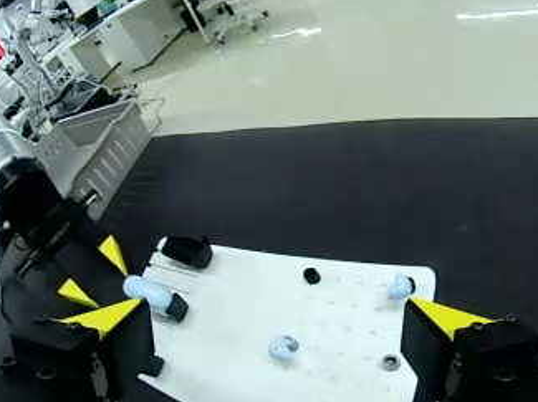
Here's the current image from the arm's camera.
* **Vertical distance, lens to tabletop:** 260 millimetres.
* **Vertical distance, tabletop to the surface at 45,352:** 217 millimetres.
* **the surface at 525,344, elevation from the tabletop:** 176 millimetres.
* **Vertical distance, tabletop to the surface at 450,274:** 0 millimetres.
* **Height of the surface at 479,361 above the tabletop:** 180 millimetres.
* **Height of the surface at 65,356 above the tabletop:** 215 millimetres.
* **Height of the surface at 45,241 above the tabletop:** 107 millimetres.
